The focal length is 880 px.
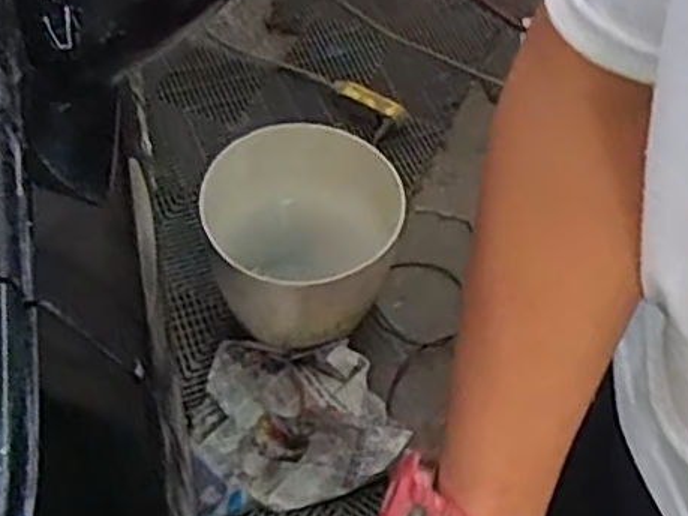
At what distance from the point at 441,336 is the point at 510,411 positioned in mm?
1180

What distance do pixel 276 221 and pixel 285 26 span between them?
701mm

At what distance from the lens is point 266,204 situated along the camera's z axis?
58.69 inches

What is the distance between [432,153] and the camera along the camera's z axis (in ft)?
6.361

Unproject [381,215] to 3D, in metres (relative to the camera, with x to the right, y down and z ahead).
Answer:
(0.070, -0.080, 1.630)

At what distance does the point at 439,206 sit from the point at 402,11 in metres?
0.577

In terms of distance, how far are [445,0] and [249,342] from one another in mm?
1054

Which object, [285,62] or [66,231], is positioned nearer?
[66,231]

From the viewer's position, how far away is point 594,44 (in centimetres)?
33.3

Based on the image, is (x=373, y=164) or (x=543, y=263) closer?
(x=543, y=263)

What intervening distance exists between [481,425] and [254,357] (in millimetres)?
1130

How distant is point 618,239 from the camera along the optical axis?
14.94 inches

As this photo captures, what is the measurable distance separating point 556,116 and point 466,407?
13.6 cm

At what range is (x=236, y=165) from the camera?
1415mm

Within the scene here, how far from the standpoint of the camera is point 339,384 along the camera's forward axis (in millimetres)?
1452

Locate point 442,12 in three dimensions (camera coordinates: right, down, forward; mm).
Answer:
(235, -582, 2073)

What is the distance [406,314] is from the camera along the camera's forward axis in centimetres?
157.7

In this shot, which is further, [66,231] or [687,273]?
[66,231]

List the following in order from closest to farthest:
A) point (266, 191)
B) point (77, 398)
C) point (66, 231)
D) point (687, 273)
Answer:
point (687, 273) → point (66, 231) → point (77, 398) → point (266, 191)

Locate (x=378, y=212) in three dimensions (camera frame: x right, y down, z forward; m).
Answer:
(0.064, -0.085, 1.623)

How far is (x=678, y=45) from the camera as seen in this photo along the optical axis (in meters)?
0.300

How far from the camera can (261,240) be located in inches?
59.44

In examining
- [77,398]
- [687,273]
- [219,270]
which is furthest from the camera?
[219,270]
